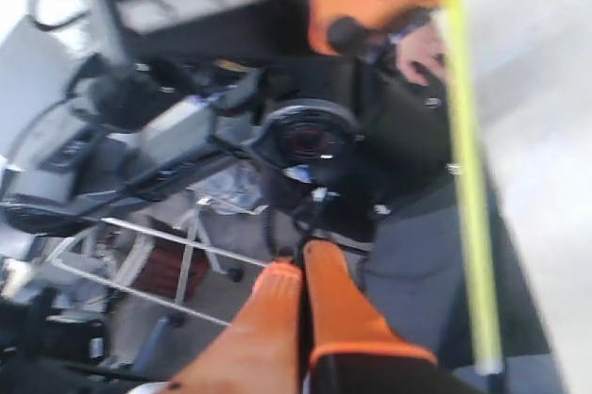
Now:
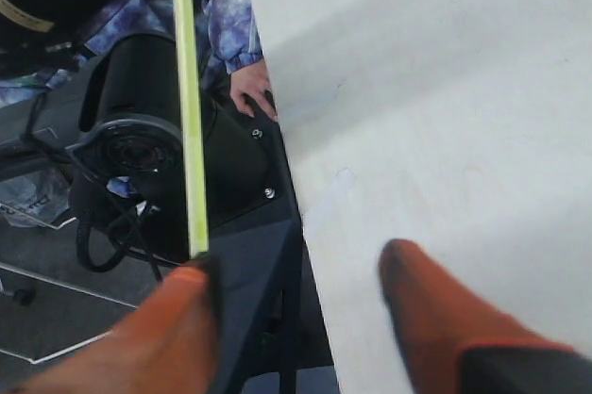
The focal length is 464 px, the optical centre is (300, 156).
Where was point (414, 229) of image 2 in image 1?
out of view
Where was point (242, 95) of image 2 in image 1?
[411, 64]
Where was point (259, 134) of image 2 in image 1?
[437, 103]
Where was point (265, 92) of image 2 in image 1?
[439, 55]
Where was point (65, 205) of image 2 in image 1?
[258, 194]
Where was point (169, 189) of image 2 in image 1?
[345, 174]
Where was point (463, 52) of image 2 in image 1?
out of view
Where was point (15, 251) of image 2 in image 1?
[225, 235]
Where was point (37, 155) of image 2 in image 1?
[222, 153]
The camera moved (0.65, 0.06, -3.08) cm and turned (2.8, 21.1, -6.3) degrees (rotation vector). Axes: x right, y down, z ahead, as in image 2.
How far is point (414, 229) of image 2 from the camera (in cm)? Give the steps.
In image 1: out of view, so can't triangulate
Depth ≈ 34.4 cm
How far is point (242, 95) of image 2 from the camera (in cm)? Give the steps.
In image 1: (411, 64)
Lens distortion: small
Corrected for the turn = (411, 64) rotated by (-2.8, -21.1, 6.3) degrees = (246, 92)
Disparity in x = 246 - 242 = 4 px, too small to triangulate
Depth ≈ 52.0 cm
